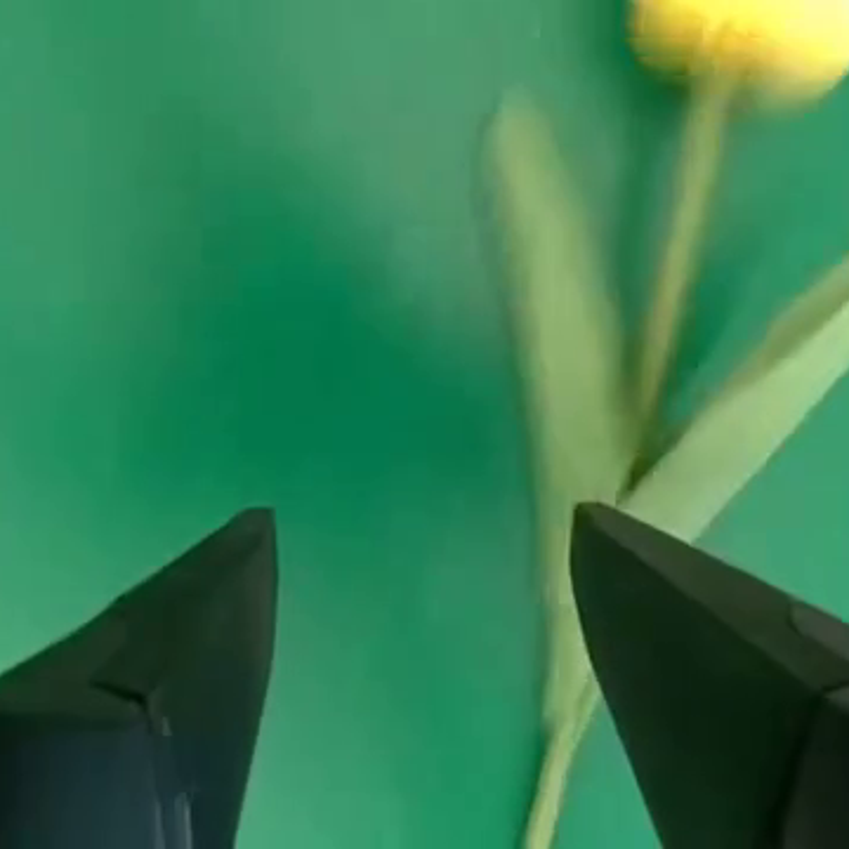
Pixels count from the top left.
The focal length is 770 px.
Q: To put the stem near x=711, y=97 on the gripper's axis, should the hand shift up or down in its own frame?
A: Go up.
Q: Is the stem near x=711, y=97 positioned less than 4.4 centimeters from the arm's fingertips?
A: no
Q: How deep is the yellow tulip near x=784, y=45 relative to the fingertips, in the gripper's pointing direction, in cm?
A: Roughly 3.0 centimeters ahead of the tips.
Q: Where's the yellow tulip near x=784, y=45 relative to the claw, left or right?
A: The yellow tulip near x=784, y=45? right.
